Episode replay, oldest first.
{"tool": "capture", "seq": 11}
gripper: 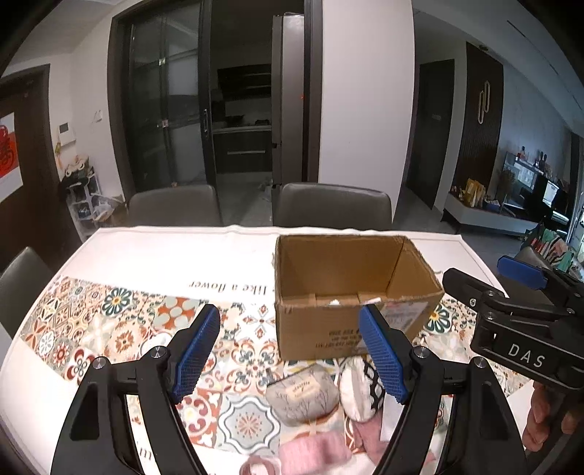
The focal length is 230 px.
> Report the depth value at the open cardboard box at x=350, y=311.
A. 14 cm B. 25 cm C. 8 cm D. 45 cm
B
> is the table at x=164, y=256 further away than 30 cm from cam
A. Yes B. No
A
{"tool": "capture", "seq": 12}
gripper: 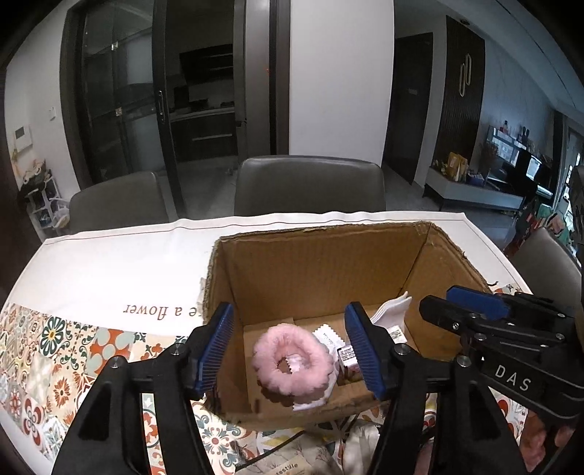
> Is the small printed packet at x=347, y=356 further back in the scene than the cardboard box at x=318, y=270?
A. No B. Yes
A
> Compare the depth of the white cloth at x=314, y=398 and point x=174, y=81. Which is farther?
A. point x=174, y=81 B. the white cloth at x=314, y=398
A
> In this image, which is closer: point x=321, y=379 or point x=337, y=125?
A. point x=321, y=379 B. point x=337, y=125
A
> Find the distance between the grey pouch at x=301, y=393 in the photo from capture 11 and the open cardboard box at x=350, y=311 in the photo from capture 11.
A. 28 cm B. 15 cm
B
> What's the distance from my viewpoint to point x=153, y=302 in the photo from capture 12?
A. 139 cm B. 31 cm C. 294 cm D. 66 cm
B
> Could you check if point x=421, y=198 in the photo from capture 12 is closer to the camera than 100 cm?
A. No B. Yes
A
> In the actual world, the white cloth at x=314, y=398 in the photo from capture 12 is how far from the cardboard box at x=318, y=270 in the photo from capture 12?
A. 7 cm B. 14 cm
B
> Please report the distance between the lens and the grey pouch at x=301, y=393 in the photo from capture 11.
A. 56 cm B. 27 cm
B
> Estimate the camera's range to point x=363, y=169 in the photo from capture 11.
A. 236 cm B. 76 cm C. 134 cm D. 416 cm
C
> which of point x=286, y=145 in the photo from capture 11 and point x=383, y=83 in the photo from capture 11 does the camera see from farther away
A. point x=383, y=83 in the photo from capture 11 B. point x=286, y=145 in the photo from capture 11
B
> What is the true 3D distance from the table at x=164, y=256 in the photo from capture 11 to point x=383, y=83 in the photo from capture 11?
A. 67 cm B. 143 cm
B
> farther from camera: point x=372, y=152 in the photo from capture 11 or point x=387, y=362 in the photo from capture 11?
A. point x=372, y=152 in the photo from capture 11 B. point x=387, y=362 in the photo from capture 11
A
